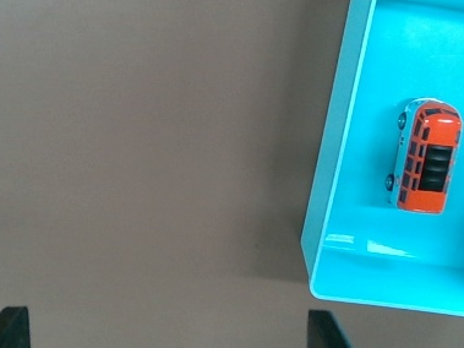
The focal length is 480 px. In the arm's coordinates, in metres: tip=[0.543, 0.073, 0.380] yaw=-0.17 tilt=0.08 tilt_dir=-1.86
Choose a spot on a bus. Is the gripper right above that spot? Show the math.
Bus: at (427, 157)
Where the gripper would land: (194, 134)
Gap right in the picture ≈ 0.246 m
Gap up in the picture ≈ -0.020 m
Picture right, in the arm's axes = (cos(yaw), sin(yaw)) = (cos(-0.17), sin(-0.17)) = (0.986, -0.169)
Picture up, in the arm's axes = (-sin(yaw), cos(yaw)) = (0.169, 0.986)
Move = gap right × picture right + gap up × picture up = 0.246 × (0.986, -0.169) + (-0.020) × (0.169, 0.986) = (0.239, -0.061) m
Goal = tip + move = (0.543, 0.073) + (0.239, -0.061) = (0.782, 0.012) m
Distance to move = √(0.239² + (-0.061)²) = 0.247 m
Lined up (within 0.02 m)? 0.247 ≥ 0.02, so no
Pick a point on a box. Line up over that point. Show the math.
Box: at (332, 185)
Where the gripper would land: (194, 134)
Gap right in the picture ≈ 0.133 m
Gap up in the picture ≈ -0.035 m
Picture right, in the arm's axes = (cos(yaw), sin(yaw)) = (cos(-0.17), sin(-0.17)) = (0.986, -0.169)
Picture up, in the arm's axes = (-sin(yaw), cos(yaw)) = (0.169, 0.986)
Move = gap right × picture right + gap up × picture up = 0.133 × (0.986, -0.169) + (-0.035) × (0.169, 0.986) = (0.125, -0.057) m
Goal = tip + move = (0.543, 0.073) + (0.125, -0.057) = (0.668, 0.016) m
Distance to move = √(0.125² + (-0.057)²) = 0.137 m
Lined up before the move (within 0.02 m)? 0.137 ≥ 0.02, so no
